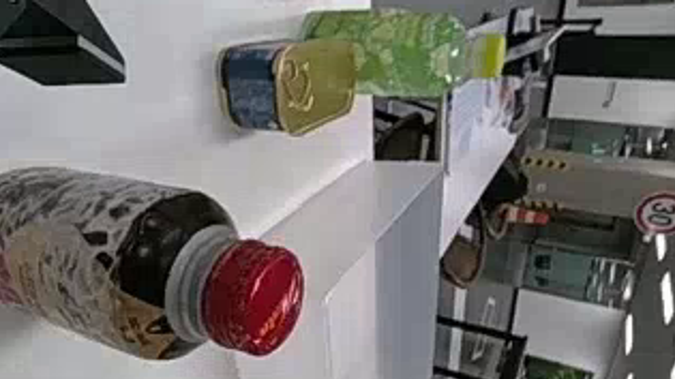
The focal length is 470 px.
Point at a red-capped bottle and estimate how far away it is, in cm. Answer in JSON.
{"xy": [110, 251], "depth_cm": 14.8}
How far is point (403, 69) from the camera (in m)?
0.34
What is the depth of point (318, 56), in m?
0.31
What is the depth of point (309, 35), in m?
0.37
